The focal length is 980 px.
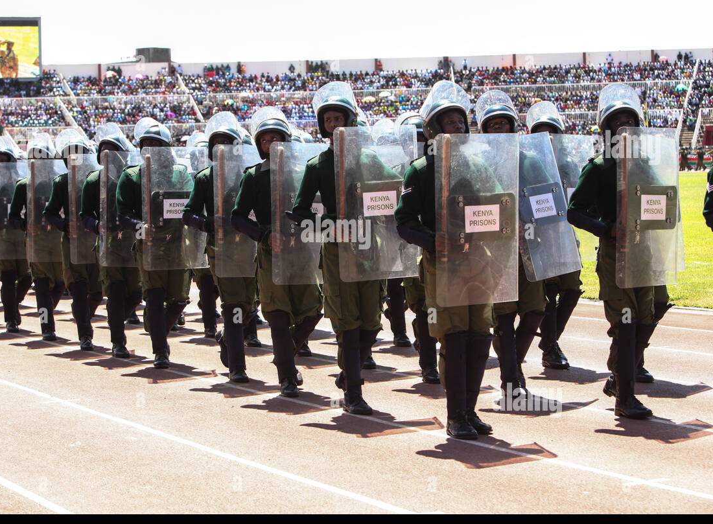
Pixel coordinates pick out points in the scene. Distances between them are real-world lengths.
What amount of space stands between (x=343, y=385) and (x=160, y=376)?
8.02ft

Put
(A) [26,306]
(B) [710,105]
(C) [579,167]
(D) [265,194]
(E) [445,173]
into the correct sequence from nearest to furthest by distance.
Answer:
(E) [445,173], (D) [265,194], (C) [579,167], (A) [26,306], (B) [710,105]

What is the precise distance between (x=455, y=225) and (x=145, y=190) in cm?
442

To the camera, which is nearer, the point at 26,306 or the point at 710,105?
the point at 26,306

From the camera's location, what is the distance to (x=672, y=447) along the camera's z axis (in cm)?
636

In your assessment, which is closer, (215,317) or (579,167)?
(579,167)

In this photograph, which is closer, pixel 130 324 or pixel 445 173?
pixel 445 173

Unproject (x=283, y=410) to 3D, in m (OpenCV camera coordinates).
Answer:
(-0.58, 1.18, 7.79)

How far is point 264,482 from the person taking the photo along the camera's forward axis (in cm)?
568

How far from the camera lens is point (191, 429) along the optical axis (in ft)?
23.5

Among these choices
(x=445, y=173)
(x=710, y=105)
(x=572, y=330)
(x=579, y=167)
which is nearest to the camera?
(x=445, y=173)

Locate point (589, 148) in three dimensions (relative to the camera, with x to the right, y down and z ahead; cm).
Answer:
(240, -117, 1016)

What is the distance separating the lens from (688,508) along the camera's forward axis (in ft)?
16.6

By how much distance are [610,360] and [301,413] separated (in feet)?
7.81

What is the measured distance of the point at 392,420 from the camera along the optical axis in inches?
291

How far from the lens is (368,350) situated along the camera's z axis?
25.1 feet

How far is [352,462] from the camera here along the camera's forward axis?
614cm

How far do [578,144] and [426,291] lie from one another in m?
4.05

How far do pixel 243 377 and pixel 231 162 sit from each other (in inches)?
77.9

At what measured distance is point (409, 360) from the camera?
10.2 meters

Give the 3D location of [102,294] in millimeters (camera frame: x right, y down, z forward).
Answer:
(-2952, 377, 11378)

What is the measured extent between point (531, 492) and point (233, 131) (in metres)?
5.20

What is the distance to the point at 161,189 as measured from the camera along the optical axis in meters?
9.91
